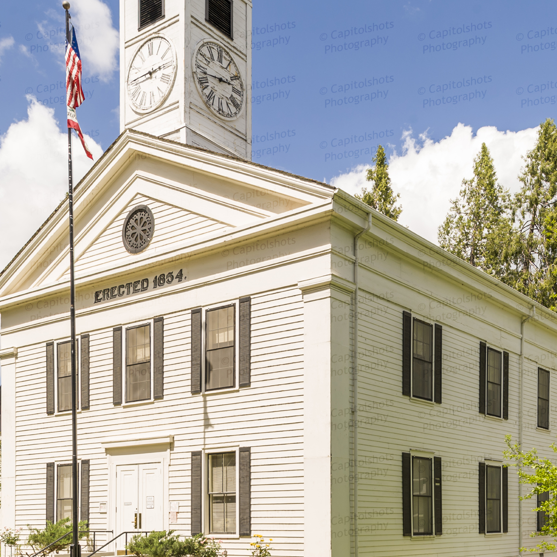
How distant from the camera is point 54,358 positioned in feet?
74.7

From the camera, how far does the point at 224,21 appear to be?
26560mm

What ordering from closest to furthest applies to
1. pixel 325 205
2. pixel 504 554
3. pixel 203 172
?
pixel 325 205, pixel 203 172, pixel 504 554

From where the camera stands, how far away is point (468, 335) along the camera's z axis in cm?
2216

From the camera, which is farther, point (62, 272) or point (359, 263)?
point (62, 272)

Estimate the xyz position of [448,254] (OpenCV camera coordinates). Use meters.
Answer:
(4.33, -0.62, 20.66)

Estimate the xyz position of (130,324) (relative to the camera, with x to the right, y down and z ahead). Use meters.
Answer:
(-3.77, 1.18, 20.75)

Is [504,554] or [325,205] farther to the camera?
[504,554]

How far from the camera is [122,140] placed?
71.4ft

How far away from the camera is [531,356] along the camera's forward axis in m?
26.0

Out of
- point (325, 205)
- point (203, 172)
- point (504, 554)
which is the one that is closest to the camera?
point (325, 205)

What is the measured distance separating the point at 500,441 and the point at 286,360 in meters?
9.59

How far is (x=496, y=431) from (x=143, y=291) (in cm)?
1087

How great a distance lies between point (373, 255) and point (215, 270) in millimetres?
3665

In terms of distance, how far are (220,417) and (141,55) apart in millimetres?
12882

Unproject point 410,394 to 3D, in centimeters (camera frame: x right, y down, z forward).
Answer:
(311, 273, 1914)

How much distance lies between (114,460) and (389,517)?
23.3 ft

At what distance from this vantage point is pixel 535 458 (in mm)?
17171

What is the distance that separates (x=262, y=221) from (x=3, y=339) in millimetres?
11173

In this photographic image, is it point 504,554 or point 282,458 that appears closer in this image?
point 282,458

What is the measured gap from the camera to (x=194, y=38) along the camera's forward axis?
82.0 ft

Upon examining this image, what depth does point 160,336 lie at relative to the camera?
19864 mm

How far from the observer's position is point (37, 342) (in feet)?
77.1
